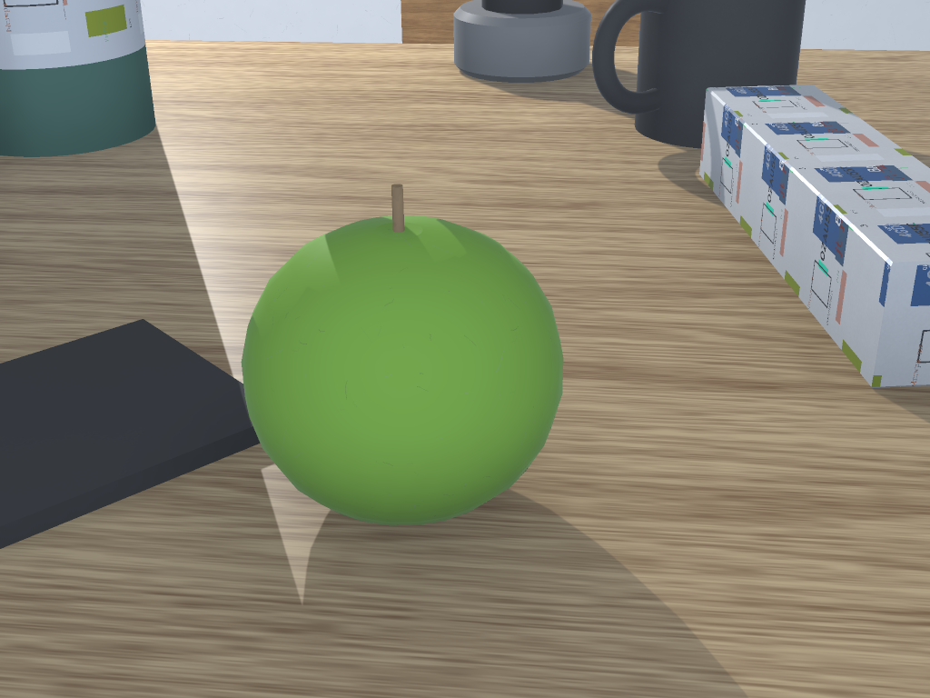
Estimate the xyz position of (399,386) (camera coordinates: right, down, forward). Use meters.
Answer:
(-0.013, 0.008, 0.236)

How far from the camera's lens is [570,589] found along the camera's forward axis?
0.253 meters

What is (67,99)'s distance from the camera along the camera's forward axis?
1.745 ft

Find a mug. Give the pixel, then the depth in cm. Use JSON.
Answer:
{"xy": [696, 57], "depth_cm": 52.4}

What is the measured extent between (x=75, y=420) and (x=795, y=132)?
10.59 inches

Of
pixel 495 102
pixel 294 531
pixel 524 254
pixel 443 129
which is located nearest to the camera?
pixel 294 531

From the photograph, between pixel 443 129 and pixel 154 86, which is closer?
pixel 443 129

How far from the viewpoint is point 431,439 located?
0.787 feet

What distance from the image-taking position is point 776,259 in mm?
408

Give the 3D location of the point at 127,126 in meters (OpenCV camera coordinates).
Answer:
(-0.159, -0.104, 0.556)

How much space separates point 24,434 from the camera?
30.3 cm

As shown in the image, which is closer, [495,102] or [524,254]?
[524,254]

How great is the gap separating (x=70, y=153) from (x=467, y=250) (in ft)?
1.140

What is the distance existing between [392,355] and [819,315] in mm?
183

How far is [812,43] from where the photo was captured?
3.419 meters

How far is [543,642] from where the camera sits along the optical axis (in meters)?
0.238

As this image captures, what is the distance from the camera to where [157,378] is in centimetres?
33.0

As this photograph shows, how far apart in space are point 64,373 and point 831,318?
0.745ft
